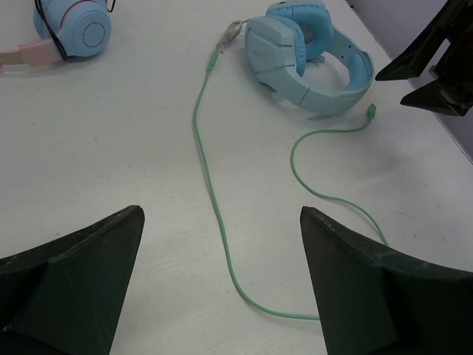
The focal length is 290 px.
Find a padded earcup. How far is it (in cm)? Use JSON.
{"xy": [299, 49], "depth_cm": 40.2}
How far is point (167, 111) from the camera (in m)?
0.393
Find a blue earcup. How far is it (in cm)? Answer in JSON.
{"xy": [81, 24], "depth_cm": 34.1}
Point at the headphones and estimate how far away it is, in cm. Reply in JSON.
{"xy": [296, 31], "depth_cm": 40.1}
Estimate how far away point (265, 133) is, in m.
0.423
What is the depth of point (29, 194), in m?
0.297
